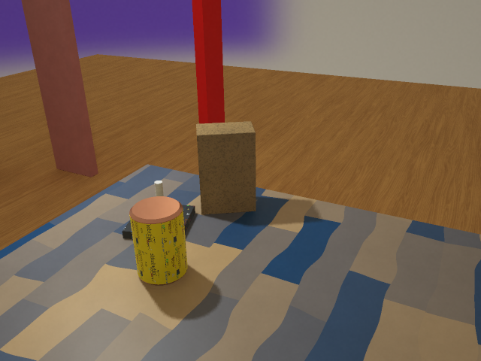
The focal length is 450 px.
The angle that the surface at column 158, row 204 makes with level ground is 0 deg.
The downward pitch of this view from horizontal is 26 deg.
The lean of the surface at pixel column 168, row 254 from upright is 0 deg.
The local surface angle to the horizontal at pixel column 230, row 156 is 90 deg.
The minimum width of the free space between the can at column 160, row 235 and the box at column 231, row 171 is 14 centimetres.
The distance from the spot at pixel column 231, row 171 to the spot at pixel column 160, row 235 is 23 centimetres.
